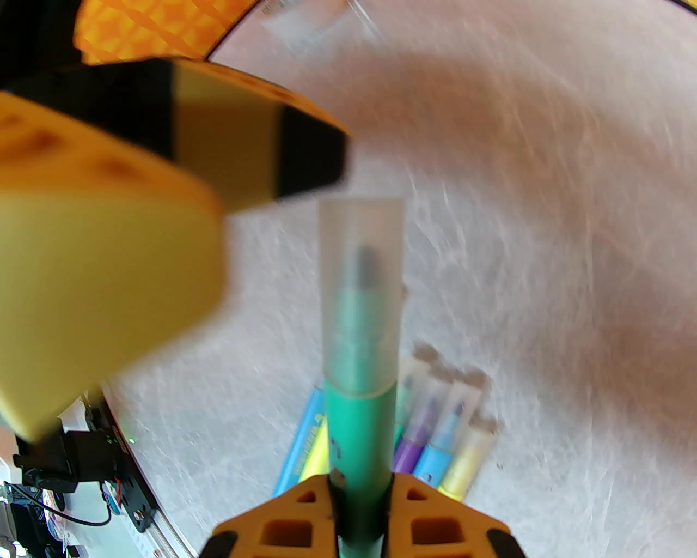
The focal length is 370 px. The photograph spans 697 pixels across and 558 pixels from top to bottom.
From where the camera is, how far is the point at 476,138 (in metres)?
0.20

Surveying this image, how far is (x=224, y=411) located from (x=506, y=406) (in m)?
0.20

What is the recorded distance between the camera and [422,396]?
18.1 centimetres

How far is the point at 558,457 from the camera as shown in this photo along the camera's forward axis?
14.9 centimetres

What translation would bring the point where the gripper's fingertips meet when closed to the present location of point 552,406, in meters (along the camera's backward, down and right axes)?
(-0.067, 0.005, 0.099)

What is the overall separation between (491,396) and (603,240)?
104 millimetres

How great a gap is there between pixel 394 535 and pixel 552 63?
0.914ft

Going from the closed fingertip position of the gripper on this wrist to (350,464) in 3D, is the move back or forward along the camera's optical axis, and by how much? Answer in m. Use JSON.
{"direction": "back", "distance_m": 0.019}

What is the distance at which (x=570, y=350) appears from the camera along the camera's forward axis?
0.16 metres

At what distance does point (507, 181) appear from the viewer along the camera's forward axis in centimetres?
18.9

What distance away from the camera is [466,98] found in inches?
8.27

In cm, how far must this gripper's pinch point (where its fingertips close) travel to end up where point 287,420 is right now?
14.8

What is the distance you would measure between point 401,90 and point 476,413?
224 mm

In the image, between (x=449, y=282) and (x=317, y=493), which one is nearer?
(x=317, y=493)

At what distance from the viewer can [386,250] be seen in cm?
6.1

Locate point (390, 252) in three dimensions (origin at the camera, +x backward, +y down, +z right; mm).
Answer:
(-62, -8, 7)

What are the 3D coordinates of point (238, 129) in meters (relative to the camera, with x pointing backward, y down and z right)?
(-0.088, -0.046, -0.031)

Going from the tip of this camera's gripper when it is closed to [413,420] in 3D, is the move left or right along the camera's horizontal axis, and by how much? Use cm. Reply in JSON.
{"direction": "right", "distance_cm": 2.9}

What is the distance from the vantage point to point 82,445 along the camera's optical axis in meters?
0.28

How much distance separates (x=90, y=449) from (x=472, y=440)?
1.238ft

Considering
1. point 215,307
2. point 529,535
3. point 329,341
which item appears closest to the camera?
point 215,307

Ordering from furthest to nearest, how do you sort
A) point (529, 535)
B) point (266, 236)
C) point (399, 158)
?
1. point (266, 236)
2. point (399, 158)
3. point (529, 535)

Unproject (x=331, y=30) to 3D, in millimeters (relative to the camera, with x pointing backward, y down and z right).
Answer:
(-293, -274, -21)

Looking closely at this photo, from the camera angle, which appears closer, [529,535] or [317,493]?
[317,493]

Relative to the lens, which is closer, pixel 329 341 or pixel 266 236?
pixel 329 341

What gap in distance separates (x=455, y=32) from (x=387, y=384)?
0.951 feet

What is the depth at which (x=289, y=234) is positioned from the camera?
0.843 ft
